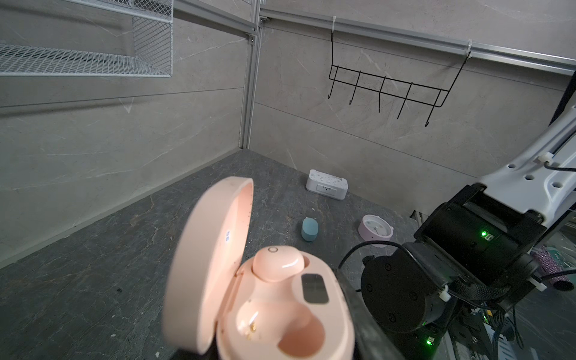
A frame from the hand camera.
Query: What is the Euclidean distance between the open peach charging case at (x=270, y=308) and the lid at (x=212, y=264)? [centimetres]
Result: approx. 2.5 cm
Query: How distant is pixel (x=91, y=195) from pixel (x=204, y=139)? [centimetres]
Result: approx. 33.2 cm
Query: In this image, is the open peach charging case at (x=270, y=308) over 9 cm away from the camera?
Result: no
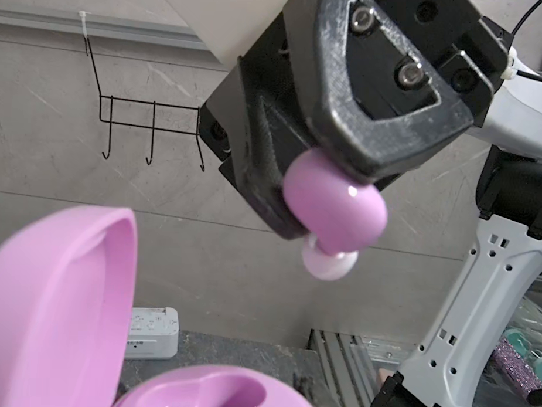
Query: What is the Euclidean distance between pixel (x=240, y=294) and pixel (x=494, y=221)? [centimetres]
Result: approx. 46.6 cm
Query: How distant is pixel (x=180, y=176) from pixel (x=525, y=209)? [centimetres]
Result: approx. 50.0 cm
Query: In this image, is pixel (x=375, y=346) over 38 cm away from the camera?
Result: yes
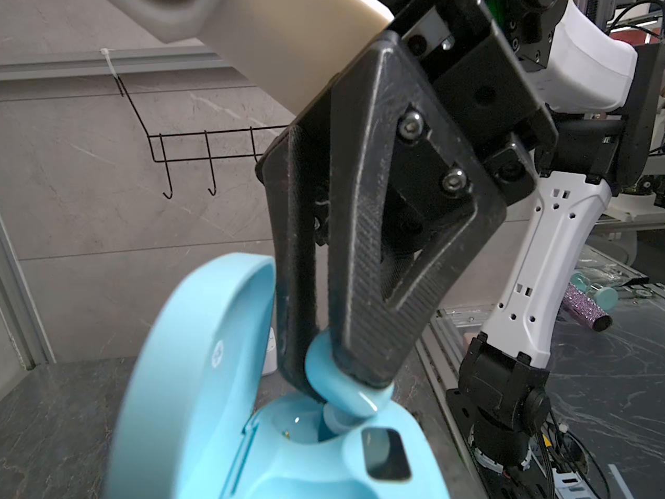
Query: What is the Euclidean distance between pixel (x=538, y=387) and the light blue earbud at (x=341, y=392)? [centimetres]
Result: approx. 39.4 cm
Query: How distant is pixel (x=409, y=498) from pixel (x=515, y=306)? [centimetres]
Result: approx. 36.2 cm
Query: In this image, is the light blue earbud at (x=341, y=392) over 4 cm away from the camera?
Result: yes
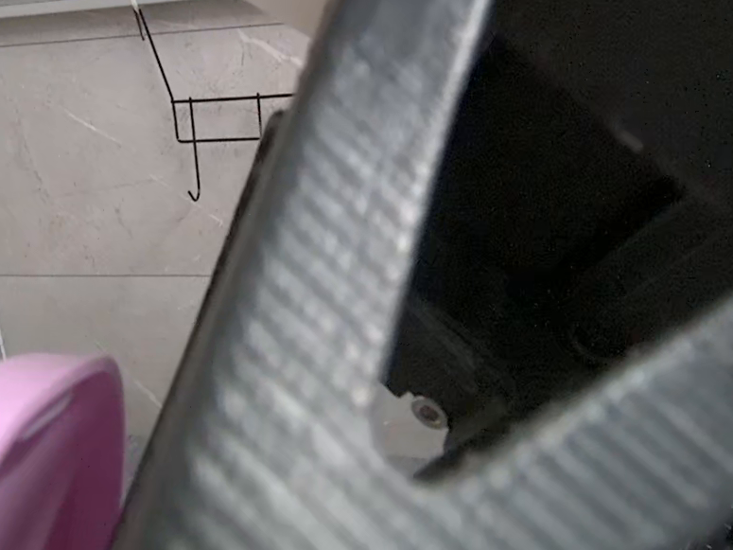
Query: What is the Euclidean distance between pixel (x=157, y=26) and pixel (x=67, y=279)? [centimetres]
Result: approx. 31.0 cm
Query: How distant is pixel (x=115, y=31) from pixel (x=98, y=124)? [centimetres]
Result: approx. 9.6 cm
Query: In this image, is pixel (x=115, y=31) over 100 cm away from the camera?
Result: no
